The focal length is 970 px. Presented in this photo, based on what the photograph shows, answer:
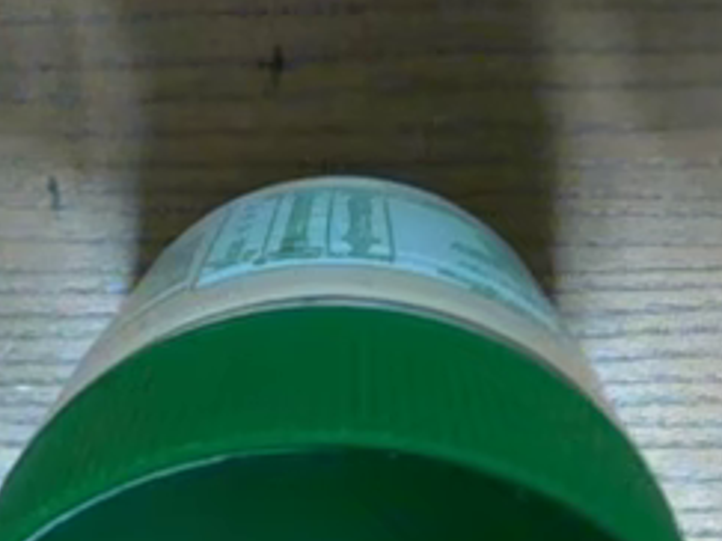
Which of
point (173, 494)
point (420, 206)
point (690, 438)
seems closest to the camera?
point (173, 494)

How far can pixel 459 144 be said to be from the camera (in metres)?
0.14

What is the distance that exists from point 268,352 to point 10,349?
3.27 inches

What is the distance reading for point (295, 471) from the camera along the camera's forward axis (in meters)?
0.07

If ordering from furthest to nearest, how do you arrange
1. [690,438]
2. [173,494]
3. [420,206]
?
1. [690,438]
2. [420,206]
3. [173,494]

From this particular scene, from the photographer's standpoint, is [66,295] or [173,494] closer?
[173,494]

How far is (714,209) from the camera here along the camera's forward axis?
0.14m

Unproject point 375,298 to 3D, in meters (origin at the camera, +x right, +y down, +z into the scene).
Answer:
(0.001, 0.003, 0.091)

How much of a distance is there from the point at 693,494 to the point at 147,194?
98 mm

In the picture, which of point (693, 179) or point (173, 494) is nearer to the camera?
point (173, 494)

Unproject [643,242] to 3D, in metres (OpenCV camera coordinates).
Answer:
(0.042, -0.004, 0.144)

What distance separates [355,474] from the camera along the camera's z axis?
0.07 meters

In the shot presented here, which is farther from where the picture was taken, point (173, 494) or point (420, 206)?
point (420, 206)

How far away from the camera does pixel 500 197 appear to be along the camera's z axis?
142mm

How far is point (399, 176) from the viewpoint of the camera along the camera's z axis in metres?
0.14

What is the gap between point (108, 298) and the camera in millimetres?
147

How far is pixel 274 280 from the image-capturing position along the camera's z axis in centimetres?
9.5

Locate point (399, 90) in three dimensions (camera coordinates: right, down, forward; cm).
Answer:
(0.5, -2.6, 13.8)

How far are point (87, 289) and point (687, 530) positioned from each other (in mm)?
103

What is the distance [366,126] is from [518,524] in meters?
0.08

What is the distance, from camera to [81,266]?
0.14 meters

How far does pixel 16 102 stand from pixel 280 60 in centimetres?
3.9
